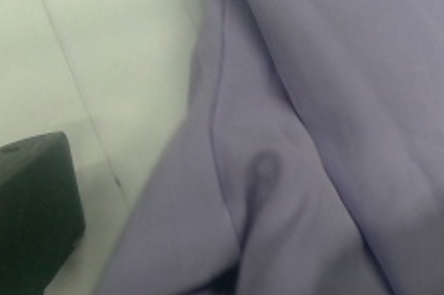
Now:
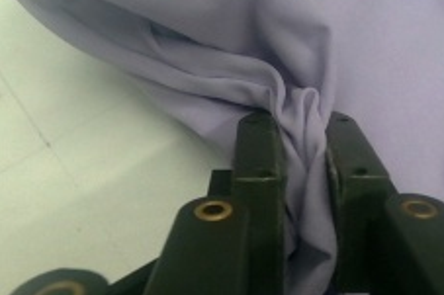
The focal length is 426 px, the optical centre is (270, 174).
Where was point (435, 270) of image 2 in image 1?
on the gripper
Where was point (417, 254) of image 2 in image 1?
on the gripper
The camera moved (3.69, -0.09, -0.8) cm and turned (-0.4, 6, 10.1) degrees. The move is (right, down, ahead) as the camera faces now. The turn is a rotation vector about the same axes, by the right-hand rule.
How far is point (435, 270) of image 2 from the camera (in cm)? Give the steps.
Match in image 1: it moves with the camera, so can't triangulate
Depth by eye ≈ 6.3 cm
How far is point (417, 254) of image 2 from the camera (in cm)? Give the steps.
Match in image 1: it moves with the camera, so can't triangulate
Depth by eye ≈ 6.7 cm
